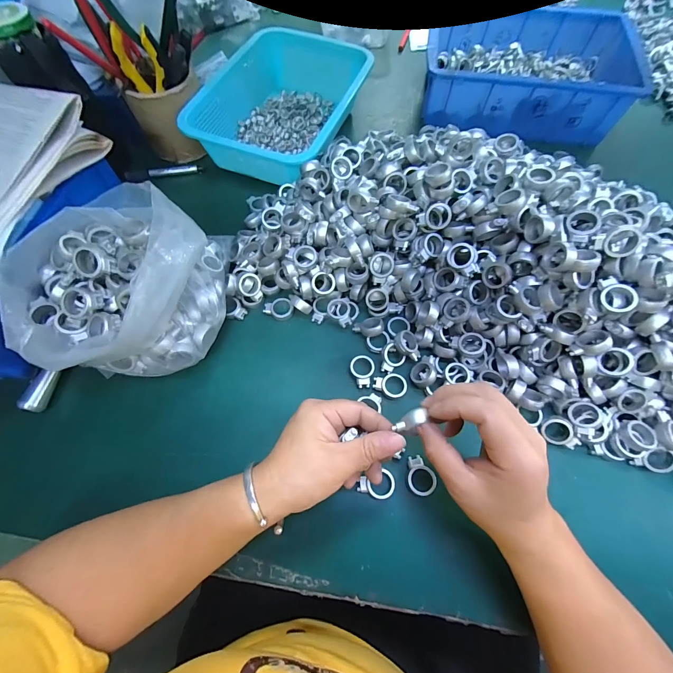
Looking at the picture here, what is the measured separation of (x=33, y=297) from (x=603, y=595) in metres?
0.501

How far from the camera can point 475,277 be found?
0.325 meters

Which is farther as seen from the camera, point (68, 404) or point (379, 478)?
point (68, 404)

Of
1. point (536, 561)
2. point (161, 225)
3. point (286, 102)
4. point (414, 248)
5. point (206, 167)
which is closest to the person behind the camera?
point (536, 561)

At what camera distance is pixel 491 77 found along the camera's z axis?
0.427 meters

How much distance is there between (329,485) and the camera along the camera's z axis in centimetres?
22.4

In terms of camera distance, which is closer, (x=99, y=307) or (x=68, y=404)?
(x=99, y=307)

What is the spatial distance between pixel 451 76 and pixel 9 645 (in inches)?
26.50

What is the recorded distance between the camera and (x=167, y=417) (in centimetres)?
32.2

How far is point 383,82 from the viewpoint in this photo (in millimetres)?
564

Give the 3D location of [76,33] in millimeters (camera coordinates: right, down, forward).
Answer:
(-329, -383, 399)

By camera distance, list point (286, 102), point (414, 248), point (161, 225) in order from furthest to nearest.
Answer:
point (286, 102)
point (414, 248)
point (161, 225)

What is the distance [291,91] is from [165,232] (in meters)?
0.421

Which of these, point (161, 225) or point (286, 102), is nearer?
point (161, 225)

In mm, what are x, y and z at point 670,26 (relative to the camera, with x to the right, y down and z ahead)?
(618, -573, 583)

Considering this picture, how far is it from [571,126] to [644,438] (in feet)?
1.470

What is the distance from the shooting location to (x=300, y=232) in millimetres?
347

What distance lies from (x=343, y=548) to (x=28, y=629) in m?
0.206

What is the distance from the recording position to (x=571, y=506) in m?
0.294

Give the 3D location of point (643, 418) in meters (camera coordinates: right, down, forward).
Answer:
(0.290, 0.077, 0.297)

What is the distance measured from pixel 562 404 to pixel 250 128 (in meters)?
0.543

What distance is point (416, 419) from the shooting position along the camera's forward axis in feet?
0.771

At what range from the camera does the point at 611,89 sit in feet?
1.368
